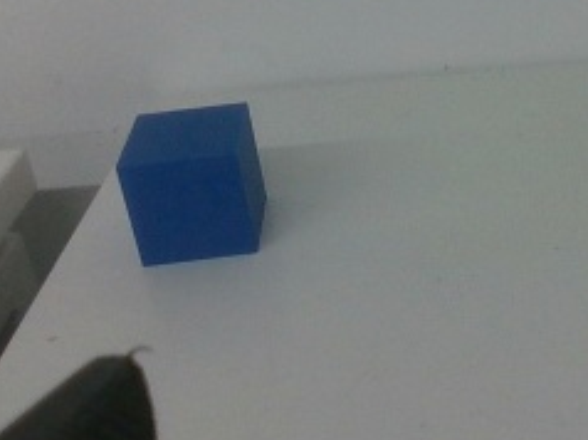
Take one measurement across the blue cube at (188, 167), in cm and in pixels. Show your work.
Actual size ≈ 7.0 cm
Opposite edges: (181, 109), (201, 259)
Size in the image = √((201 - 181)² + (259 - 109)²) = 151 px
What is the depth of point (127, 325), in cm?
45.3
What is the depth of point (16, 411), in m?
0.412
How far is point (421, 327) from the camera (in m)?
0.431
